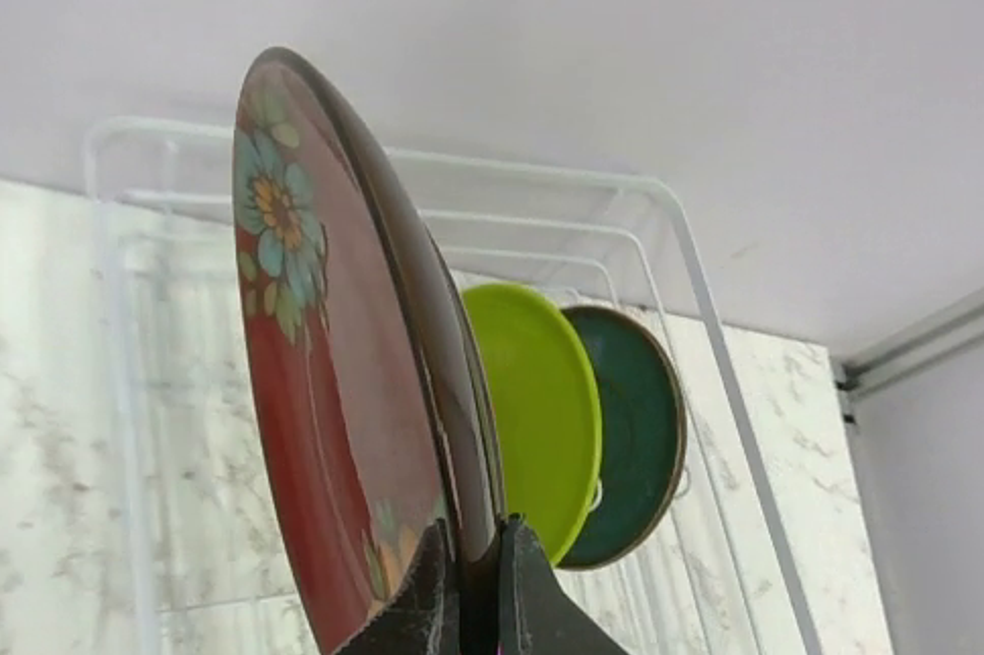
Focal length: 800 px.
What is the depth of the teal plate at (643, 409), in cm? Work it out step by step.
True size ≈ 11.9 cm
Edge pixels: (621, 557), (625, 317)
Size in the image = √((625 - 621)² + (557 - 317)²) = 240 px
Depth = focal length × true size / size in the image = 800 × 11.9 / 240 = 39.7 cm
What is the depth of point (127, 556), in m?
0.37
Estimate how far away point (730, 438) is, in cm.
57.0
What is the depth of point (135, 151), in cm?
39.6
